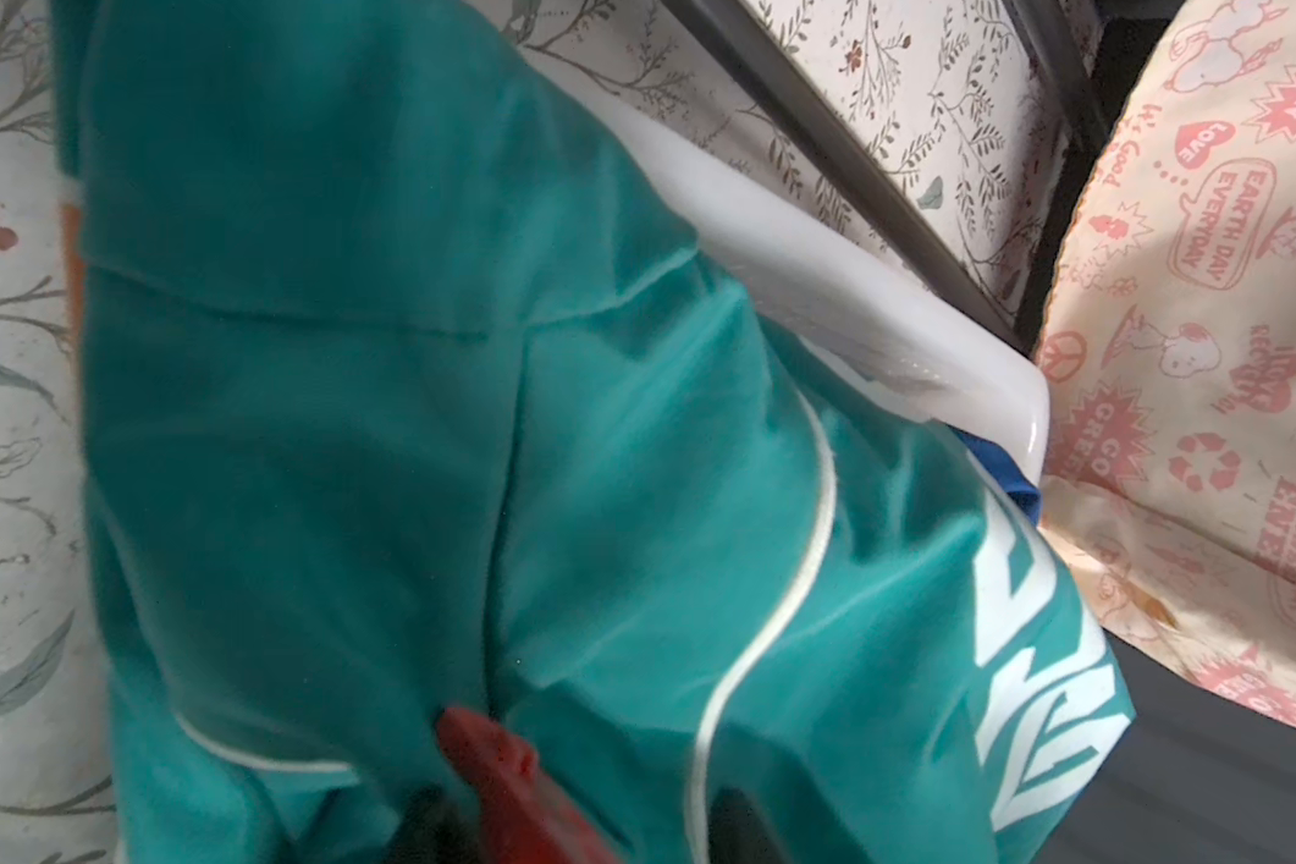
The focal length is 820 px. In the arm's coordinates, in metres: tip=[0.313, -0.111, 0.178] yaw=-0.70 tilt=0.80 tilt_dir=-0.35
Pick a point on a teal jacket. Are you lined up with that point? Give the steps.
Teal jacket: pixel (474, 464)
Going straight down, the gripper lands at: (490, 759)
Gap right in the picture ~ 0.003 m
Gap up in the picture ~ 0.035 m
Picture right, in the arm's axes = (cos(yaw), sin(yaw)) = (cos(-0.70), sin(-0.70)) = (0.765, -0.644)
Picture up, in the arm's axes = (-sin(yaw), cos(yaw)) = (0.644, 0.765)
Move = gap right * picture right + gap up * picture up = 0.003 * (0.765, -0.644) + 0.035 * (0.644, 0.765) = (0.025, 0.025) m
Goal = tip + move = (0.313, -0.111) + (0.025, 0.025) = (0.338, -0.086) m
Distance to move = sqrt(0.025**2 + 0.025**2) = 0.035 m
Lined up (within 0.02 m)? 0.035 >= 0.02, so no
